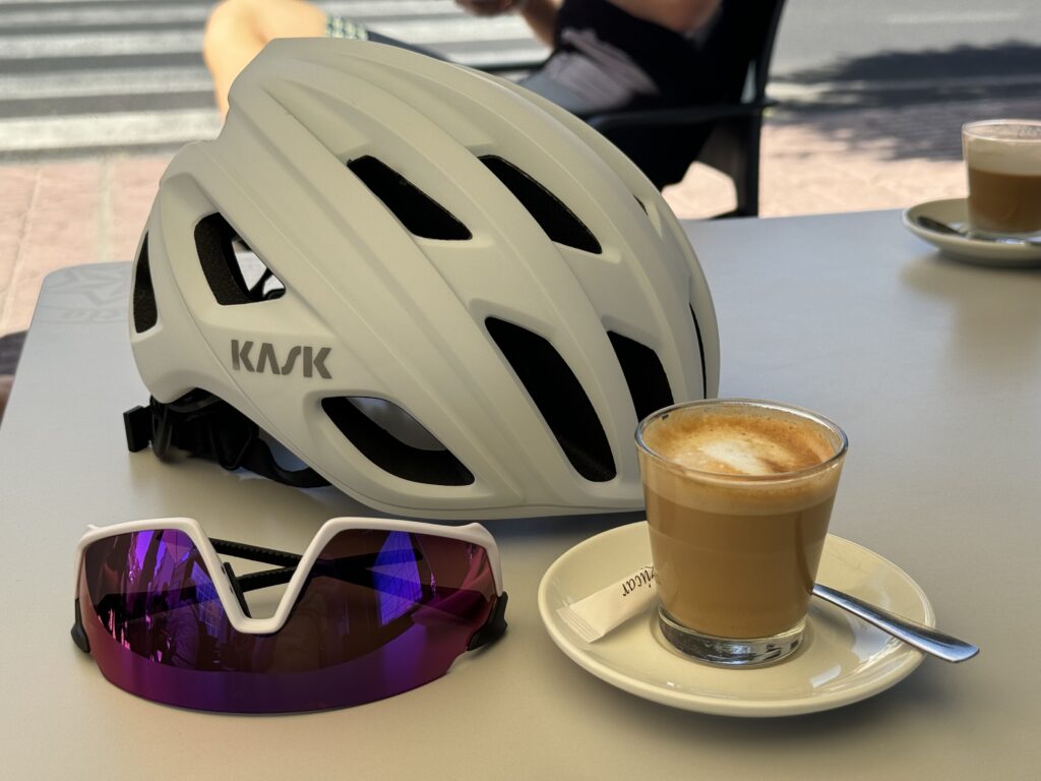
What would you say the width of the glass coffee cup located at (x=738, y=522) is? 5.8 cm
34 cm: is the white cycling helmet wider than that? nope
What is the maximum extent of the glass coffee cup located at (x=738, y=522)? 8.7 cm
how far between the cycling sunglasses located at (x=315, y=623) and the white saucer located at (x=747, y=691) 14.3 cm
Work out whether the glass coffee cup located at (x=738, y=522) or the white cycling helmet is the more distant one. the white cycling helmet
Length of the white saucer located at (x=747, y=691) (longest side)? 12.5 cm
